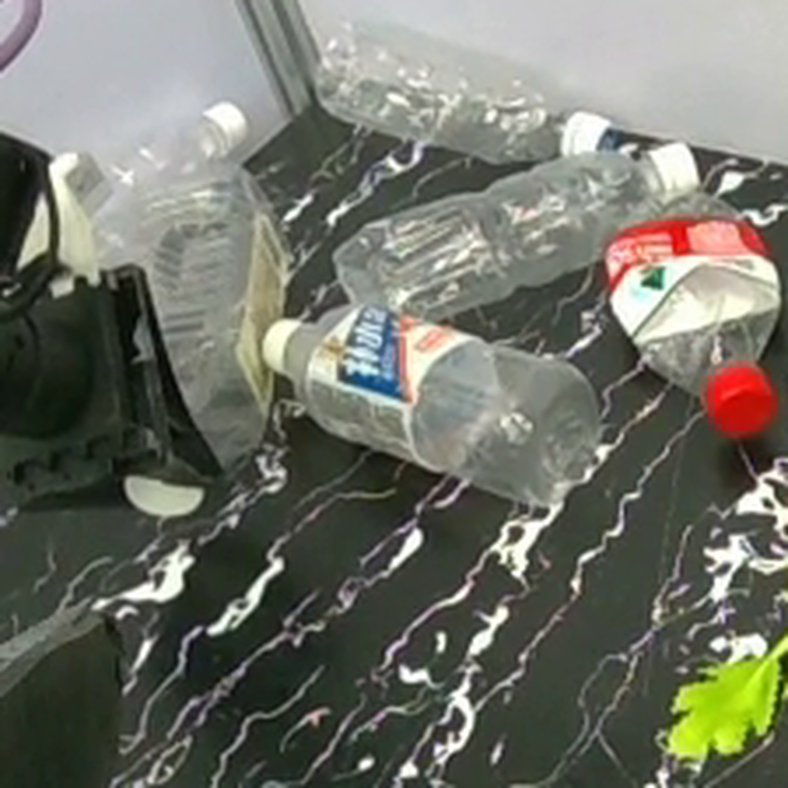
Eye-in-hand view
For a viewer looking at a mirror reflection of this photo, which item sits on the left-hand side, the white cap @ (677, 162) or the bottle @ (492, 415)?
the white cap
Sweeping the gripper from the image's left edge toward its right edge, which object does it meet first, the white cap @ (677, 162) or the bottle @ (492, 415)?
the bottle
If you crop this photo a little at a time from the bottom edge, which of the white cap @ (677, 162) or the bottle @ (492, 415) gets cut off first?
the bottle
